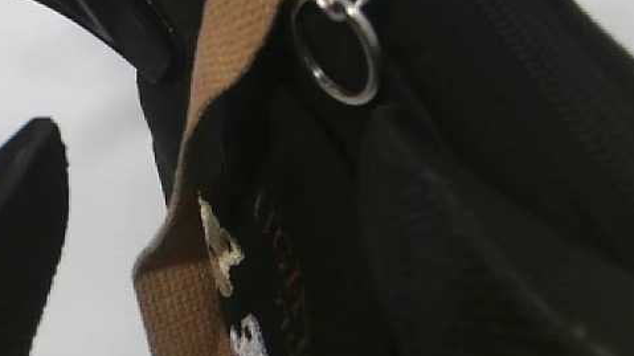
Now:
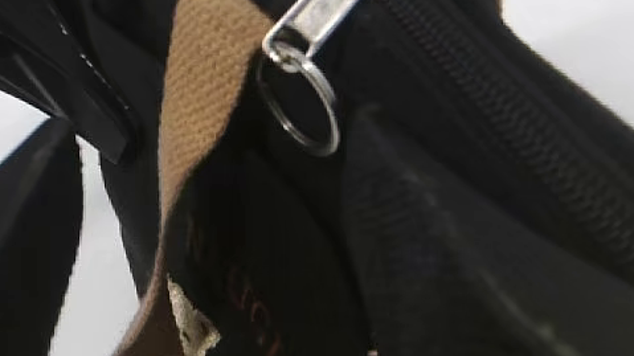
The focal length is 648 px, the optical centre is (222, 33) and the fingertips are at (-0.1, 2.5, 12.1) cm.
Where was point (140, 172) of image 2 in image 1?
[177, 93]
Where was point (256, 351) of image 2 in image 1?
[276, 275]
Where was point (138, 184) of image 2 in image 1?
[174, 104]
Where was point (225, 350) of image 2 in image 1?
[247, 268]
